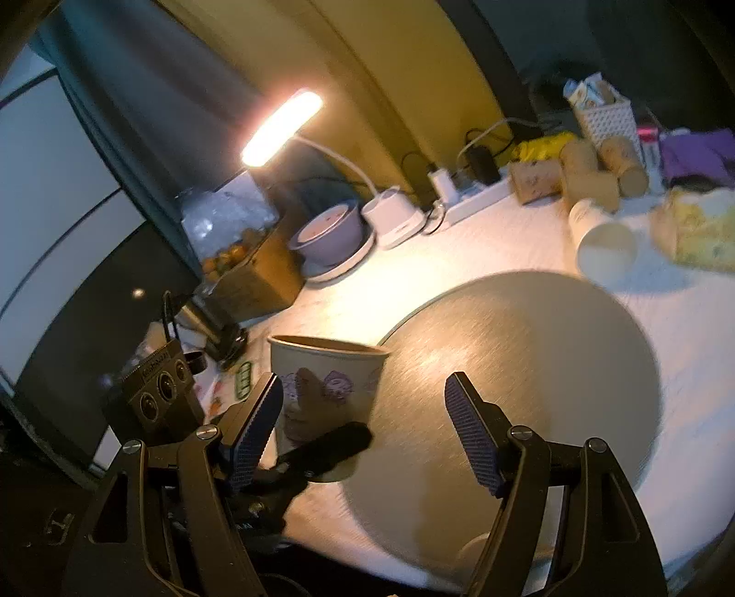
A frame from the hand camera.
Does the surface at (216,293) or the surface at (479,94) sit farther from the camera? The surface at (216,293), it's more distant.
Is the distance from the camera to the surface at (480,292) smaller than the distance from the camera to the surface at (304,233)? yes
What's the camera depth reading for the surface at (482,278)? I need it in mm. About 324 millimeters from the camera.
